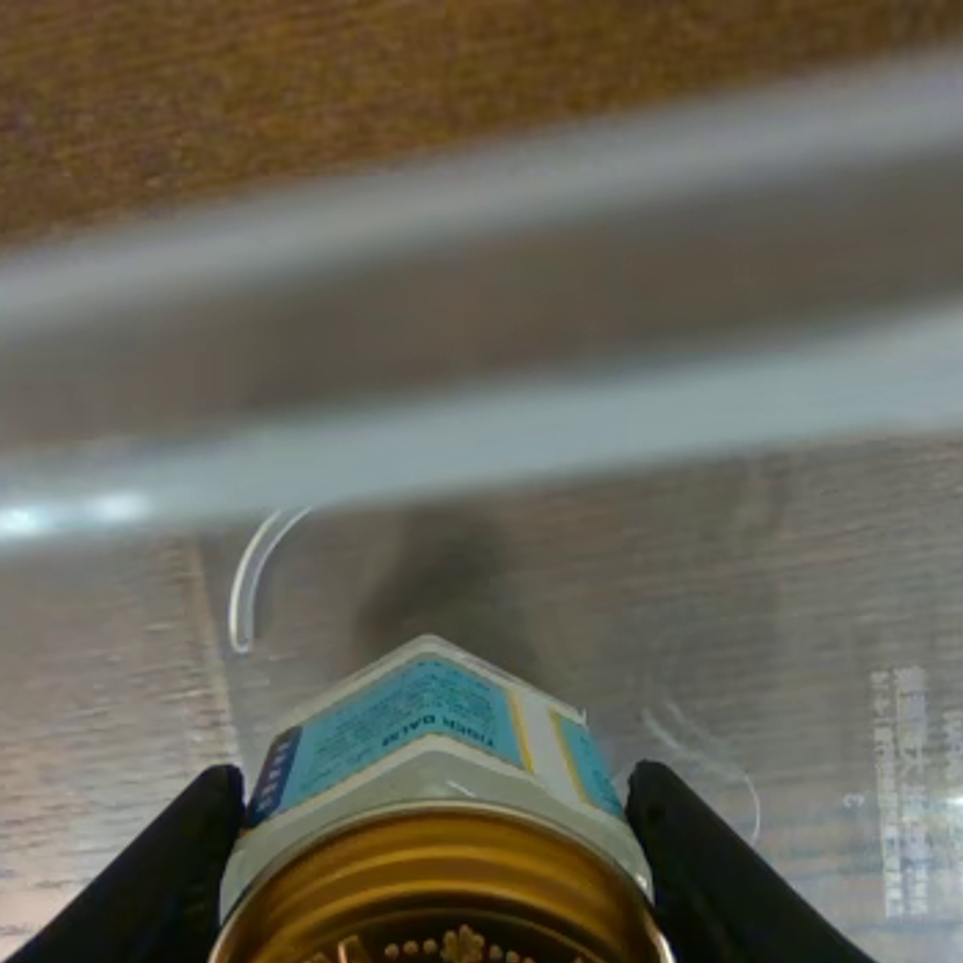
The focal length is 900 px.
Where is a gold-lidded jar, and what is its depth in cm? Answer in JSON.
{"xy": [441, 895], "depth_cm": 6.5}
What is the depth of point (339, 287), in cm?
11.7
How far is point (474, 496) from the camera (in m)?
0.12
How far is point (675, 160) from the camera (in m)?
0.11
